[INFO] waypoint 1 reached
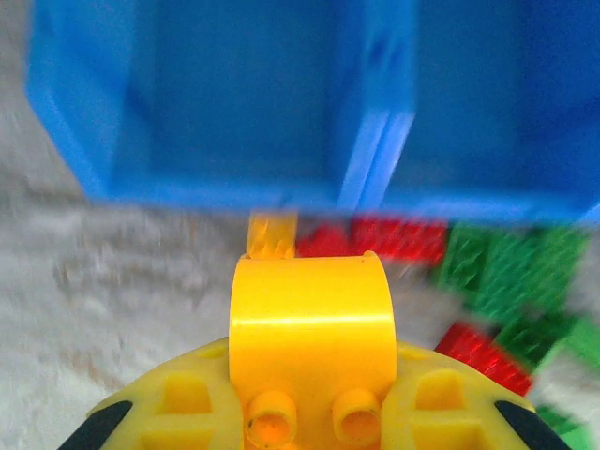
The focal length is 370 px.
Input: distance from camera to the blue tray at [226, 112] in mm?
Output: Approximately 265mm.
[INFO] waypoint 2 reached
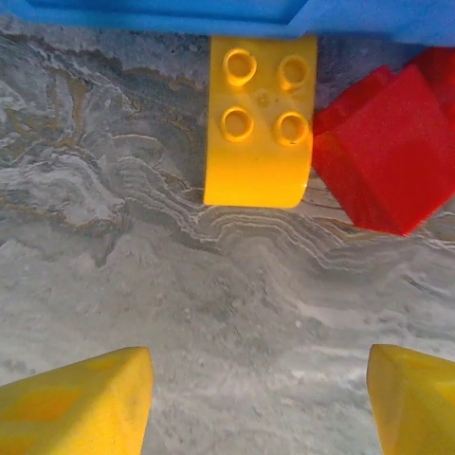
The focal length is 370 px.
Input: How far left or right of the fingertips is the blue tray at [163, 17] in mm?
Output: Probably 25mm to the left.
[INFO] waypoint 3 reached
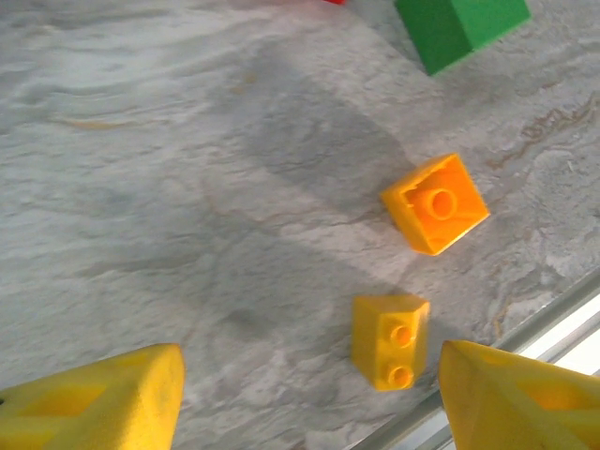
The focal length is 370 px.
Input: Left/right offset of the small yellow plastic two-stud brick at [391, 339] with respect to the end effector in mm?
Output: 31mm to the right, roughly.
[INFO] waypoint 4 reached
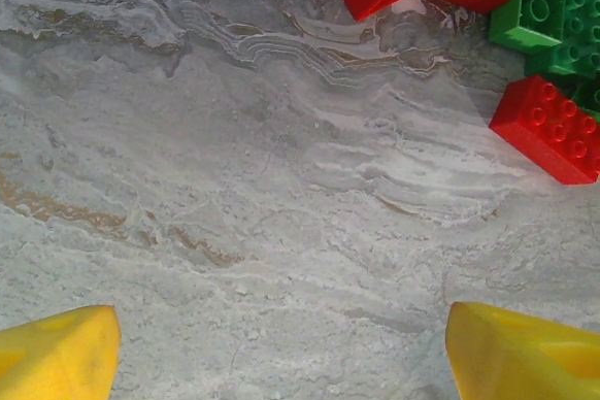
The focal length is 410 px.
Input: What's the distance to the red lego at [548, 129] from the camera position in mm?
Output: That's 214mm.
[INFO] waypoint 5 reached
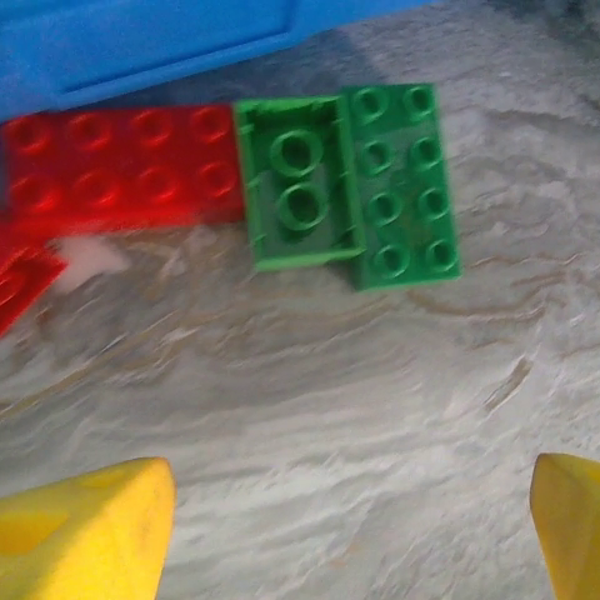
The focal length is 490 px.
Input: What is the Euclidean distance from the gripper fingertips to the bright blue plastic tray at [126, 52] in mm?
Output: Close to 116mm.
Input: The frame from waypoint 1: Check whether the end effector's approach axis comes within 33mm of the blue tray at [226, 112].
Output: nope
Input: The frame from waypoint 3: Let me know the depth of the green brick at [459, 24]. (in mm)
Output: Somewhere near 142mm.
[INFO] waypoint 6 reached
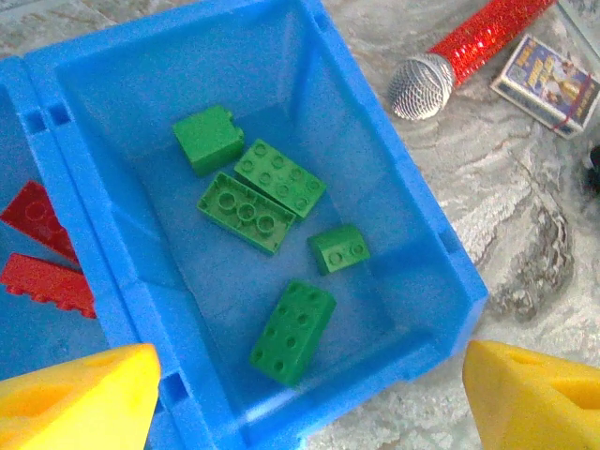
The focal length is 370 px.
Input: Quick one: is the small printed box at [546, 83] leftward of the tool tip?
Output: nope
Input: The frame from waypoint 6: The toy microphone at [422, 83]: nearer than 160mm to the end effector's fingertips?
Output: nope
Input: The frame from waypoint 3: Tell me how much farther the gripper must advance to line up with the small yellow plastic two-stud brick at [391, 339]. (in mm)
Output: It's 38mm.
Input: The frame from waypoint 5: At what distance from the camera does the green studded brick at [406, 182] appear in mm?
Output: About 151mm.
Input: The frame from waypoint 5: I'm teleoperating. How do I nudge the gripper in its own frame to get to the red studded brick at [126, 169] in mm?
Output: Should be 63mm to the left, 46mm up and 69mm forward.
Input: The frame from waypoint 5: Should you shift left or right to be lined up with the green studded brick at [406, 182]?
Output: Right, no doubt.
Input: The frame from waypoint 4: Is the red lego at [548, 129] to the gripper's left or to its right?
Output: I'd say right.
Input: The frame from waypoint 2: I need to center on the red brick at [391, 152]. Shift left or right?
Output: From what I can see, right.
